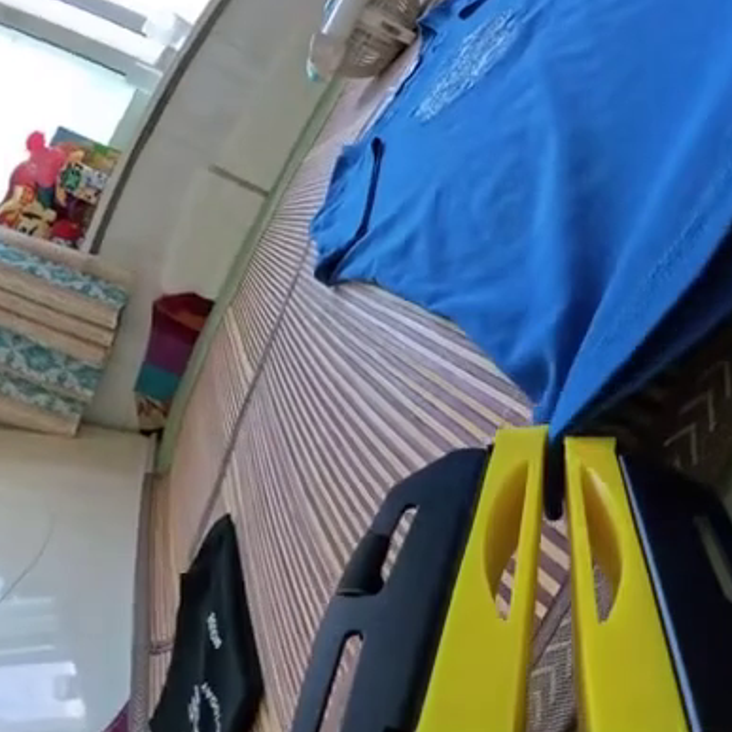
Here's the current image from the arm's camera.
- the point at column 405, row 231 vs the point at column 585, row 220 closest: The point at column 585, row 220
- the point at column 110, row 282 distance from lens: 263.8 cm
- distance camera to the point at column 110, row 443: 272.5 cm
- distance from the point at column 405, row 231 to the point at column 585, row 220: 30.7 cm
